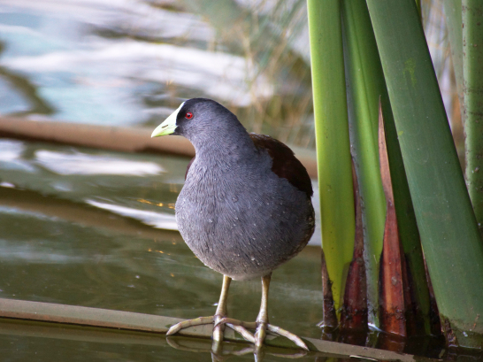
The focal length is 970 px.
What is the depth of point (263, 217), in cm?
74.2
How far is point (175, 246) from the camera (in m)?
0.98
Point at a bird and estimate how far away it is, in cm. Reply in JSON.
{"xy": [240, 208], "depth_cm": 73.9}
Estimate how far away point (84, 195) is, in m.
1.11
